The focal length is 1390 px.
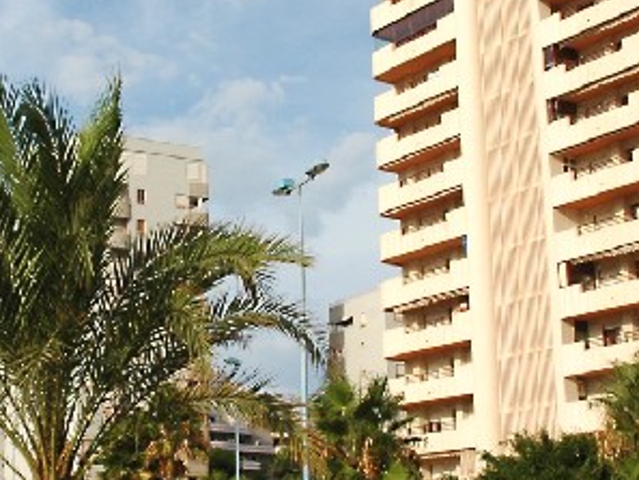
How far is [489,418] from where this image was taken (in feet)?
201

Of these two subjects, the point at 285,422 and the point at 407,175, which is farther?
the point at 407,175

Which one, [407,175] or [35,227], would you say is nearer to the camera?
[35,227]

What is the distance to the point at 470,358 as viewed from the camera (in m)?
64.0

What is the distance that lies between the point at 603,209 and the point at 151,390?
46.3m

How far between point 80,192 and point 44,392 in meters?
2.31

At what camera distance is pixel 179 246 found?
52.5 feet

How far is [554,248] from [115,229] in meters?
45.2

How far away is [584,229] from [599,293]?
131 inches

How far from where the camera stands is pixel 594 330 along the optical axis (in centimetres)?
5906

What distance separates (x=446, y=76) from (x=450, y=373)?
13.8 metres

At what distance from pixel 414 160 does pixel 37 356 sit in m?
54.3

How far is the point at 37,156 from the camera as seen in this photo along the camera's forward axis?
15.6 metres

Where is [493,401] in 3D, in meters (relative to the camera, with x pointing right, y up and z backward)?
(7.49, -6.99, -61.34)

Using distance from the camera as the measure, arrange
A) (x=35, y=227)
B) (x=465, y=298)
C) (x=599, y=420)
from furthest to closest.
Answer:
(x=465, y=298)
(x=599, y=420)
(x=35, y=227)

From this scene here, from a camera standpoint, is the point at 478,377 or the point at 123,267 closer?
the point at 123,267

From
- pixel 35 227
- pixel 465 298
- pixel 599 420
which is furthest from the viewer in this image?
pixel 465 298

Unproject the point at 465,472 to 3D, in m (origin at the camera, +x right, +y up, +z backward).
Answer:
(6.40, -10.25, -62.43)

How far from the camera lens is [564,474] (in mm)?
42217

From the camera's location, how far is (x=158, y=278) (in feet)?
51.8

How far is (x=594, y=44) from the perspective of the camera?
61.4m

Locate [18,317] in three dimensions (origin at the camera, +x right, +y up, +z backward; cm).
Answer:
(-336, -87, -1535)

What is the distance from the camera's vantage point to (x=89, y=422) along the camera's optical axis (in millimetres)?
15651
